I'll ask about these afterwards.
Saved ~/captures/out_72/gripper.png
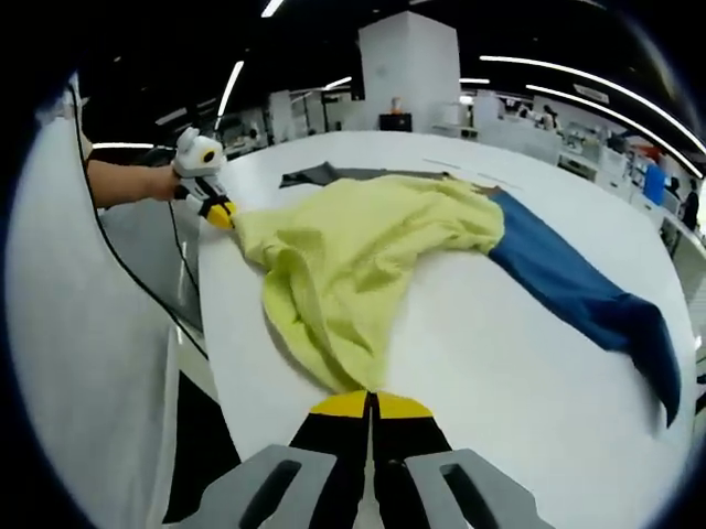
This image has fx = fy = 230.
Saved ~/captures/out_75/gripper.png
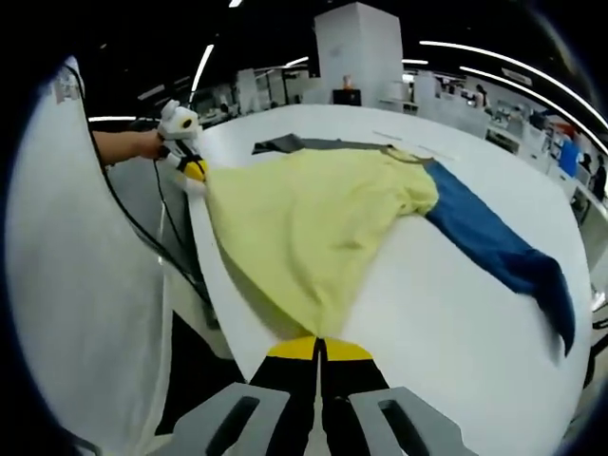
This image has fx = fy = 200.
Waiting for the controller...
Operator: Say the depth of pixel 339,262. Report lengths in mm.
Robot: 175
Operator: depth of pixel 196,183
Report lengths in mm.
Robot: 415
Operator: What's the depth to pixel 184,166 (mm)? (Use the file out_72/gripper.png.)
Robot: 251
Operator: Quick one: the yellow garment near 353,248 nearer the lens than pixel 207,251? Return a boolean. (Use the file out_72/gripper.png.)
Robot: True
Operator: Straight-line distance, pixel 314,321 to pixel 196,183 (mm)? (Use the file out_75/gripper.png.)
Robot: 447
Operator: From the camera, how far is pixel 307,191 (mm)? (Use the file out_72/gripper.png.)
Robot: 418
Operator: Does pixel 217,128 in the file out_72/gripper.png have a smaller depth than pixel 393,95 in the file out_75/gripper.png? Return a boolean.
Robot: False
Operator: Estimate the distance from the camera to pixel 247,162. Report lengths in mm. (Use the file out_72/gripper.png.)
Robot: 1014
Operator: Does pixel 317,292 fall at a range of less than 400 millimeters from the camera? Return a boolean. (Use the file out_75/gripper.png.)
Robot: True
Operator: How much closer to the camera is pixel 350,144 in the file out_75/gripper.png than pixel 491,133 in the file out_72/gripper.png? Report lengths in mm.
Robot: 410
